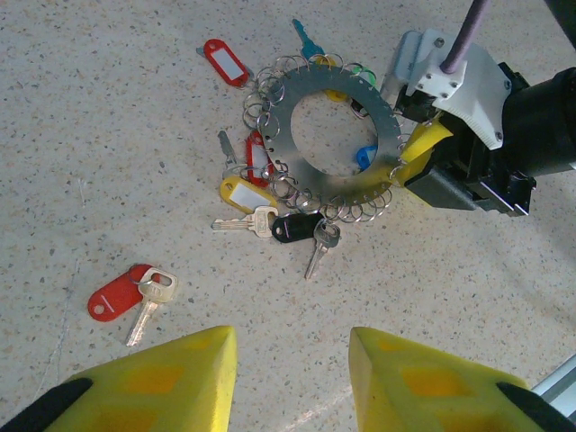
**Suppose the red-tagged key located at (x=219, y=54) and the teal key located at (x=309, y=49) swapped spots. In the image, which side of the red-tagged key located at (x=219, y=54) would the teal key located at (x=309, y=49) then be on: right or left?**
left

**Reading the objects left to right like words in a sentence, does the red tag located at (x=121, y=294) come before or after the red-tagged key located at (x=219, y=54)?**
before

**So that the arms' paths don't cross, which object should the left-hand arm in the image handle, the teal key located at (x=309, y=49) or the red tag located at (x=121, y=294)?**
the red tag

